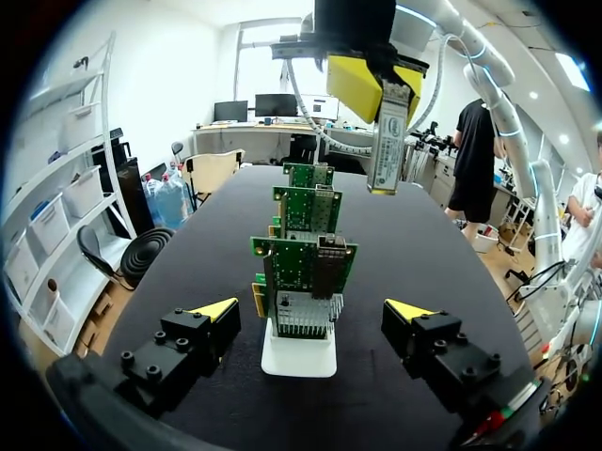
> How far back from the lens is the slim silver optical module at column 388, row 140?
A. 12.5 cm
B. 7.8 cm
B
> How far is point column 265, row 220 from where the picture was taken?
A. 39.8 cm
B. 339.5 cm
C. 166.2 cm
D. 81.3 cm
A
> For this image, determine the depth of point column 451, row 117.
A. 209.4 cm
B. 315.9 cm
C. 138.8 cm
A
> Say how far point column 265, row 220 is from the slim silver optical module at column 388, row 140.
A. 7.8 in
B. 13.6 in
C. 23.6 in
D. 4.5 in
B
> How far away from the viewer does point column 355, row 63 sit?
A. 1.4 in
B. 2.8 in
B
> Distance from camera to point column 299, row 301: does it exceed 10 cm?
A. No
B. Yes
B
